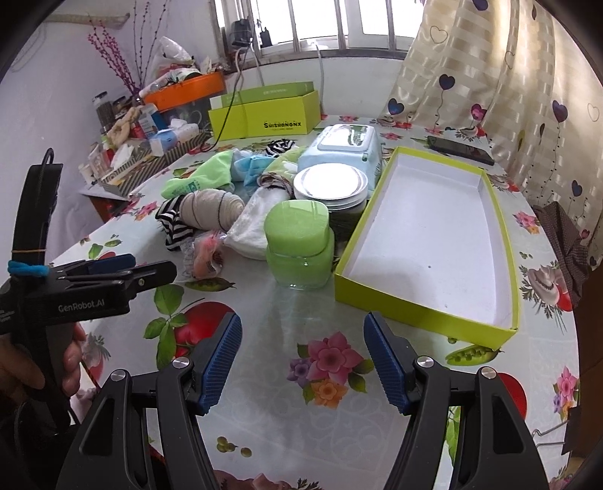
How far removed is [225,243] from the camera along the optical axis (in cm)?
21.7

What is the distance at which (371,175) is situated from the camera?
0.24 meters

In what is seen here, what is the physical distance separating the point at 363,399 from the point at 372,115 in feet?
2.22

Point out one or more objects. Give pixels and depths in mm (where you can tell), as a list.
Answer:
- green jar (299, 244): 159 mm
- lidded clear jar (329, 184)
- shallow yellow-green box (413, 316): 150 mm
- phone (459, 149): 384 mm
- wipes pack (345, 147): 253 mm

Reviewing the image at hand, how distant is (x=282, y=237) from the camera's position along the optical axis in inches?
6.27

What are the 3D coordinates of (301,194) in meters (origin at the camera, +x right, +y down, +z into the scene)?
(0.000, -0.054, 0.197)

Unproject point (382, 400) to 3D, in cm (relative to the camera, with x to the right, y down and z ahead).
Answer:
(5.4, 9.6, 12.7)

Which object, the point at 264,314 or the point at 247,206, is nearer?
the point at 264,314

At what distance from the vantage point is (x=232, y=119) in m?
0.51

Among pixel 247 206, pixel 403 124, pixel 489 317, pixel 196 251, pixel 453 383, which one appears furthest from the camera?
pixel 403 124

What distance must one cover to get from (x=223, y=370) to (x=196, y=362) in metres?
0.01

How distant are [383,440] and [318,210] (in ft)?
0.56

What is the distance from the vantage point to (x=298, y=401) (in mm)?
134

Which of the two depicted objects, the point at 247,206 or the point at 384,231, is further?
the point at 247,206

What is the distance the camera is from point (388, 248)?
0.21 m

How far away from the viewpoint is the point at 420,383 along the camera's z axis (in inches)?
2.60

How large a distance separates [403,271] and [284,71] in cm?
69.6

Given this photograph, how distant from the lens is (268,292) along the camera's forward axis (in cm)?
20.0
